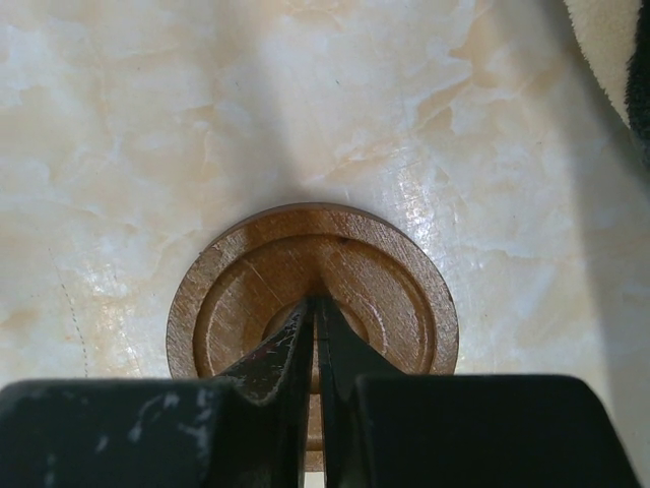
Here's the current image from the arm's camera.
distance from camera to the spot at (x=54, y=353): 15.6 centimeters.
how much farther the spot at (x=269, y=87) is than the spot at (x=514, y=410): 10.2 centimeters.
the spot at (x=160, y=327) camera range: 15.5 centimeters.
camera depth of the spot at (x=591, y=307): 16.1 centimeters.
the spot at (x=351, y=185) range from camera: 14.4 centimeters.
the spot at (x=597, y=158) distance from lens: 14.5 centimeters.
